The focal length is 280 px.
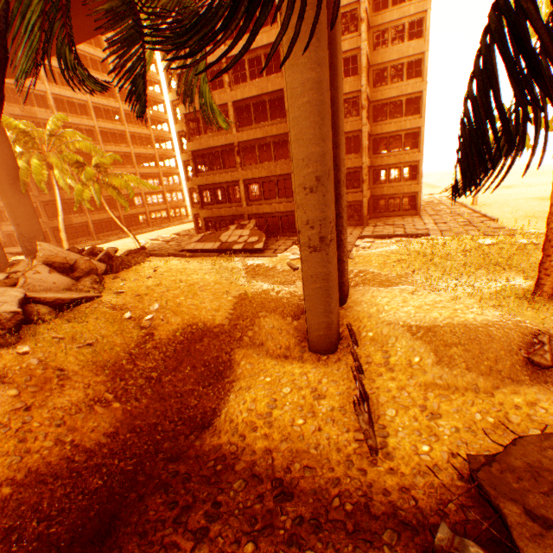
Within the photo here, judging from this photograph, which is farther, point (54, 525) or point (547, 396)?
point (547, 396)

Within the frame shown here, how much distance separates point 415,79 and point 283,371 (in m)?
29.5

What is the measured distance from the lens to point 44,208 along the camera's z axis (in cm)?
3228

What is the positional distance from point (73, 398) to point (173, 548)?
4.73m

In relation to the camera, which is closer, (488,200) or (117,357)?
(117,357)

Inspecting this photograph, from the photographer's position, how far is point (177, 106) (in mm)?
30672

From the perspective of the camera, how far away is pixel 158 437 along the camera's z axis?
8.00m

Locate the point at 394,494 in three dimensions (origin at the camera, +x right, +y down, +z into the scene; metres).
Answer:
(2.60, 4.81, 6.10)

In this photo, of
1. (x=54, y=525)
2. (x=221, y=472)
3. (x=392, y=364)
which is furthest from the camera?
(x=392, y=364)

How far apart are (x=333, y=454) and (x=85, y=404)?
6968mm

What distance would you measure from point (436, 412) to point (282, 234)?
19.0 meters

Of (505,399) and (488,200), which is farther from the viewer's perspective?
(488,200)

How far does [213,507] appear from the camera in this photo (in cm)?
618

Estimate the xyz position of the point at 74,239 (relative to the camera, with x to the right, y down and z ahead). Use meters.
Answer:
(-25.95, -4.72, 35.56)

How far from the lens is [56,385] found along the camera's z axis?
7.84 metres

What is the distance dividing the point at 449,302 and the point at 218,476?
10767 millimetres

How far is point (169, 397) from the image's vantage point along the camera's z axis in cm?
923

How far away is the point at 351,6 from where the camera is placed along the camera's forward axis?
21.8m

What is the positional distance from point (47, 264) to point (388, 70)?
31524mm

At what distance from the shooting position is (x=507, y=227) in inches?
774

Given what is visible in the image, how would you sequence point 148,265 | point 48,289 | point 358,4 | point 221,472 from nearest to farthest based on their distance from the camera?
1. point 221,472
2. point 48,289
3. point 148,265
4. point 358,4

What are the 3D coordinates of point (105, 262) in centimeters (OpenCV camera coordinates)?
(-1056, -88, 1711)

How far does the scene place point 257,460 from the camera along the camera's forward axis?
7254 mm
